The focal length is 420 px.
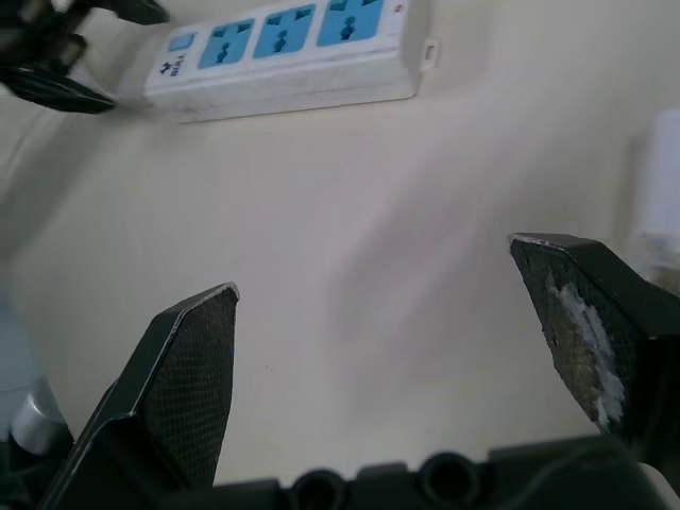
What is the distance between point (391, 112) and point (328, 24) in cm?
5.2

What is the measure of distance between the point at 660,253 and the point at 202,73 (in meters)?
0.230

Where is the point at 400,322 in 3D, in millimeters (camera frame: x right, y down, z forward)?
(26, 27, 166)

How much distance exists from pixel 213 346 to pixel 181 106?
0.722ft

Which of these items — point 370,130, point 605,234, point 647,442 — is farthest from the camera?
point 370,130

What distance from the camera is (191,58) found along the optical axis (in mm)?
246

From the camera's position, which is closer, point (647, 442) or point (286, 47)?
point (647, 442)

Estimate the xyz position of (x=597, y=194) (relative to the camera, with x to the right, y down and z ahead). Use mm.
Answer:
(92, -21, 145)

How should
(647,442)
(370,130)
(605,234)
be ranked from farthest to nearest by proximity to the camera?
(370,130) → (605,234) → (647,442)

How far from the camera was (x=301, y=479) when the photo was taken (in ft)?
0.185

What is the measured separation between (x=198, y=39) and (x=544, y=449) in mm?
275

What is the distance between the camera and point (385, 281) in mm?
175

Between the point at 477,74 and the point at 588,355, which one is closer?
the point at 588,355

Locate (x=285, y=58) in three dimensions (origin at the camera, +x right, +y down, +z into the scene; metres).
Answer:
(-0.025, -0.097, 0.208)

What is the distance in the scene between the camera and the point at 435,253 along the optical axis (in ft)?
0.551

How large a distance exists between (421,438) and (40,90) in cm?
31.0

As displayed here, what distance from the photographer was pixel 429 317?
0.161 meters

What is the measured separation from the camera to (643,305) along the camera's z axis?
0.200 ft

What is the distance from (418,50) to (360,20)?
0.030 meters

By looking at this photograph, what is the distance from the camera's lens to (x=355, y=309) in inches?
6.99

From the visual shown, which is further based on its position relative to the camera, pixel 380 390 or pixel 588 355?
pixel 380 390

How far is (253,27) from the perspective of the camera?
0.755 ft

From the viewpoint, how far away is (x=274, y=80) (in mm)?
215
